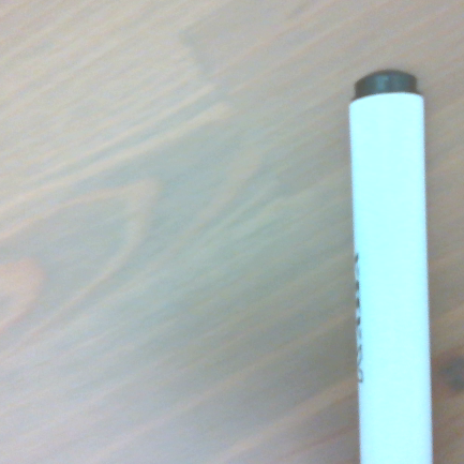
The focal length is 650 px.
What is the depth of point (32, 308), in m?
0.15
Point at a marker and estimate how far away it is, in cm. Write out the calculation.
Location: (387, 106)
Edge pixels: (356, 288), (426, 286)
Size in the image = sqrt((426 - 356)^2 + (288 - 286)^2) = 70 px
True size: about 1.4 cm
Depth = focal length * true size / size in the image = 650 * 1.4 / 70 = 13.0 cm
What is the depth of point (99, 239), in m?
0.15
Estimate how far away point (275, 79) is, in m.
0.15
